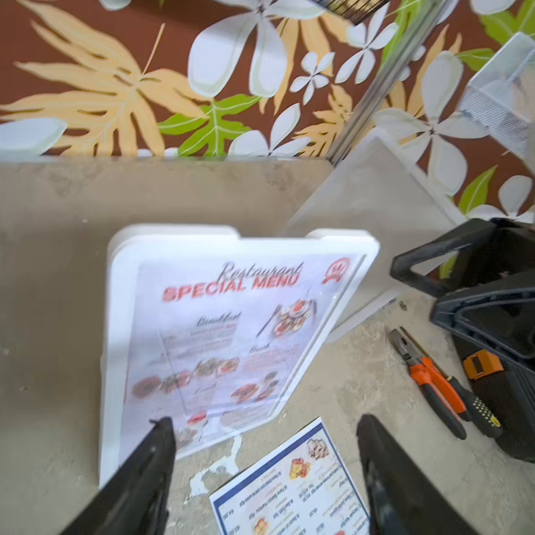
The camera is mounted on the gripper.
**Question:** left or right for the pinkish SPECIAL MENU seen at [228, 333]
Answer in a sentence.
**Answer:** Pretty sure it's left.

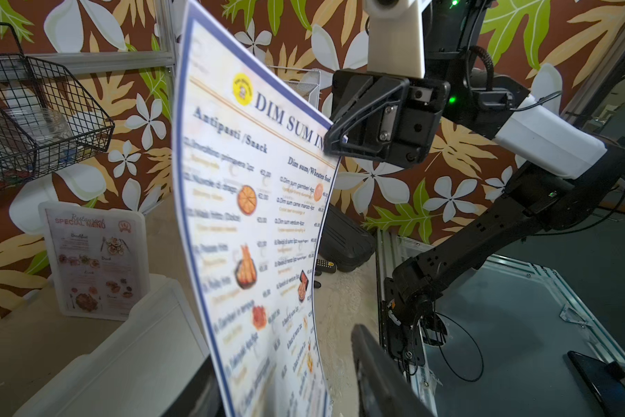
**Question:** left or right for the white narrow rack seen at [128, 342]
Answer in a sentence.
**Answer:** Pretty sure it's left.

